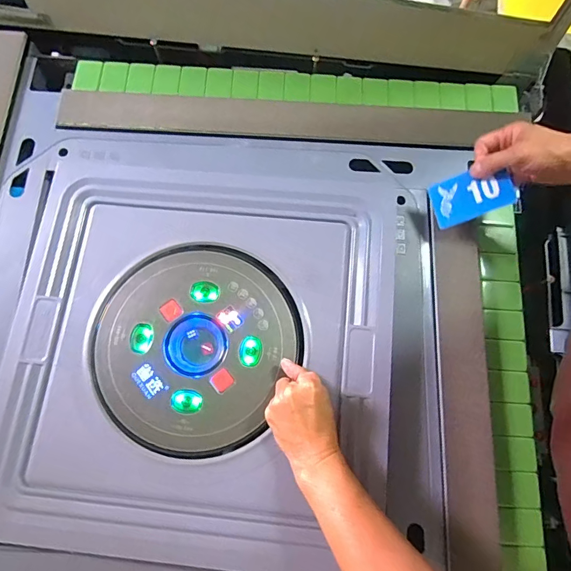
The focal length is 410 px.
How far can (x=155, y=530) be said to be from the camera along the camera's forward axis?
16.34 inches

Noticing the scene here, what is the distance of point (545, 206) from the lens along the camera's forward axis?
2.175ft

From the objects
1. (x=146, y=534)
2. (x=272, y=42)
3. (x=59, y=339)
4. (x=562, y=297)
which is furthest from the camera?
(x=272, y=42)

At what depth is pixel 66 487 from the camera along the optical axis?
42.6cm

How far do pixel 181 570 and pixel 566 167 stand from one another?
0.563 m

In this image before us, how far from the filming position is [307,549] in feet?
1.337

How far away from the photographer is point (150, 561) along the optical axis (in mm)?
409

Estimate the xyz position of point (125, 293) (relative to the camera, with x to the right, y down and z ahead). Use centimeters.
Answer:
(-18.8, 0.9, 47.9)

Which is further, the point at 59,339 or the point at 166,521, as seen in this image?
the point at 59,339

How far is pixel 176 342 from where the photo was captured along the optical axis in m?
0.466

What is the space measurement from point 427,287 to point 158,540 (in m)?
0.409

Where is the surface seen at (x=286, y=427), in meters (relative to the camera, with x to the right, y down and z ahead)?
(0.001, 0.140, 0.402)

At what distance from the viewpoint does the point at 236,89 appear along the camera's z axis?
1.974 ft

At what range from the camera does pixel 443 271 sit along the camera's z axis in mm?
514

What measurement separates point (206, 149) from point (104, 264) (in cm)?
19.5

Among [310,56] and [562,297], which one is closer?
[562,297]

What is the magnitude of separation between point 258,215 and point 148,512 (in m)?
0.349

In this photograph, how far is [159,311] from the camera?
1.557ft

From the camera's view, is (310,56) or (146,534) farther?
(310,56)

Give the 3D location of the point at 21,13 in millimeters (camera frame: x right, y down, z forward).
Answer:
(-371, -383, 573)

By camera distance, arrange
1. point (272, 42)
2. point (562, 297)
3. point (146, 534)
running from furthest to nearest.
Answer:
point (272, 42), point (562, 297), point (146, 534)

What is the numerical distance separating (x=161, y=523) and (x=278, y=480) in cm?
12.7

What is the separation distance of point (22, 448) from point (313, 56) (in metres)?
0.621
